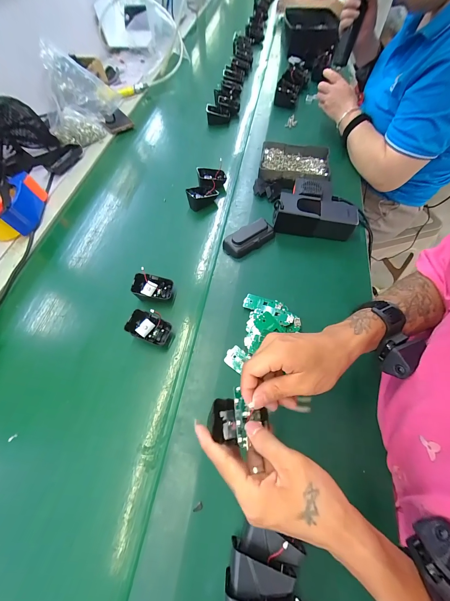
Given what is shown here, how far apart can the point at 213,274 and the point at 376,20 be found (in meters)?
0.776

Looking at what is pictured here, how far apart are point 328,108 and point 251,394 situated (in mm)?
768

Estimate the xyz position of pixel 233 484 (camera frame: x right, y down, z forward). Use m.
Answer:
(0.007, 0.160, 0.219)

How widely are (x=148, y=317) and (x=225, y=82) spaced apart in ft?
2.821

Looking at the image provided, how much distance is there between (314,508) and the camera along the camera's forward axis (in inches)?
8.06

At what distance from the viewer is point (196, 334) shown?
43.7cm

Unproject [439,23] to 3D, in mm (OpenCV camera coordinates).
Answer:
(419, -541, 491)

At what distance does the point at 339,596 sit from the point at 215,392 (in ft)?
0.842

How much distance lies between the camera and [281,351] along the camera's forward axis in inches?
9.75

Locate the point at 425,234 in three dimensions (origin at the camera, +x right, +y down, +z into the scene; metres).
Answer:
(0.693, -0.228, 0.868)

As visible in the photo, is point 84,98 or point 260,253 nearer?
point 260,253

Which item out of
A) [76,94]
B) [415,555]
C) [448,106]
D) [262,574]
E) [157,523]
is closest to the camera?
[415,555]

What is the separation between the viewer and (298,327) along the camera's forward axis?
0.405 meters

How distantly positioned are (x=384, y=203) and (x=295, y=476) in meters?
0.757

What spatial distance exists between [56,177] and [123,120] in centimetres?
35.8

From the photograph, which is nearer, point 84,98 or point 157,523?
point 157,523

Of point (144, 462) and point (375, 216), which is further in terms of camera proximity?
point (375, 216)

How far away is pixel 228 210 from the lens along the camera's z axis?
22.72 inches

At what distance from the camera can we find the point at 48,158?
0.757 meters

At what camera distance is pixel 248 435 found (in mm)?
258

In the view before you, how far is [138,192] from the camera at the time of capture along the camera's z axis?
1.990ft

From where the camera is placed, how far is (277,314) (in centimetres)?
41.9

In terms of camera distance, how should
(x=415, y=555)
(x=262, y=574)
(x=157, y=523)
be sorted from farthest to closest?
(x=157, y=523), (x=262, y=574), (x=415, y=555)
